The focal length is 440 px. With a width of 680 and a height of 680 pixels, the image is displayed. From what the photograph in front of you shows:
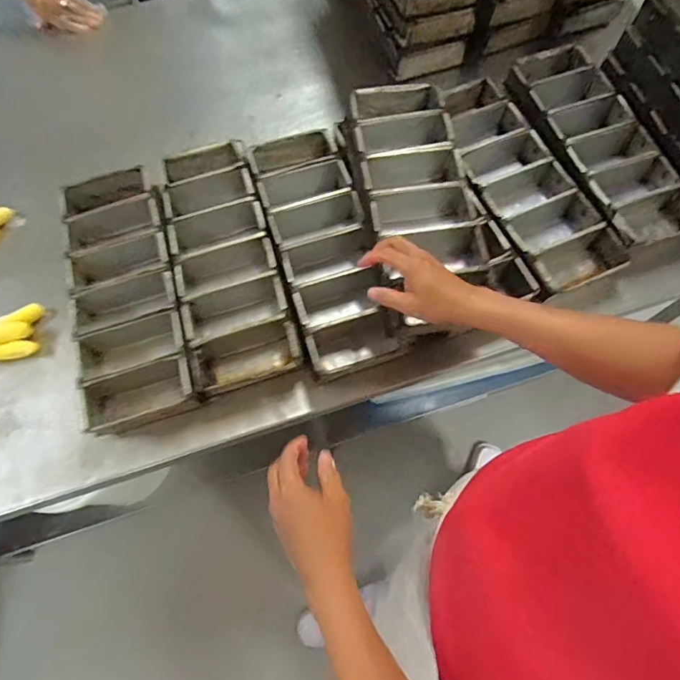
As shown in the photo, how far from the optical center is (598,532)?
224 mm

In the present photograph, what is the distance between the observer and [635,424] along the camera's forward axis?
0.241 meters

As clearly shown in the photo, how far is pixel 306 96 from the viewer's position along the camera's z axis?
0.950 m

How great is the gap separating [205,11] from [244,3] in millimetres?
99

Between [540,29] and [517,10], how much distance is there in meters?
0.094

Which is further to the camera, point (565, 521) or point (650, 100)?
point (650, 100)

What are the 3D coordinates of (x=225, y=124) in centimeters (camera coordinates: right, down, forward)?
(-23.9, -44.9, 92.3)

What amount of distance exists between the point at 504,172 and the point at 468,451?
2.992 feet

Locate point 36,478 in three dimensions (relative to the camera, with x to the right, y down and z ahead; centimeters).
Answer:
(-46.8, 21.4, 66.8)

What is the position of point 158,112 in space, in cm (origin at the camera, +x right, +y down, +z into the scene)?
(-41.8, -52.2, 101.3)

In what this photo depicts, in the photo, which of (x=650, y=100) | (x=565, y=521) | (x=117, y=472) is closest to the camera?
(x=565, y=521)

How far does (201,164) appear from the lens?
84.2 centimetres

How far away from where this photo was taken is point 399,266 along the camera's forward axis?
545mm

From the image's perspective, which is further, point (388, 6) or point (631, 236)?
point (388, 6)

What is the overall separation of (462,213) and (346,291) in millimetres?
235

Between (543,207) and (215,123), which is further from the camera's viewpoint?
(215,123)

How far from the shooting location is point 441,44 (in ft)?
3.024

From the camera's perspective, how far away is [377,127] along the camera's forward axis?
763 mm

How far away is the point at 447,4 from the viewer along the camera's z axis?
838 millimetres

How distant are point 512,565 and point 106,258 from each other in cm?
76.4

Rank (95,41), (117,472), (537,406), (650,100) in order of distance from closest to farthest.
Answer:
(117,472) < (650,100) < (95,41) < (537,406)

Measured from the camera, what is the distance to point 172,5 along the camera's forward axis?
41.85 inches

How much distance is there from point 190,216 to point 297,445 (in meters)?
0.486
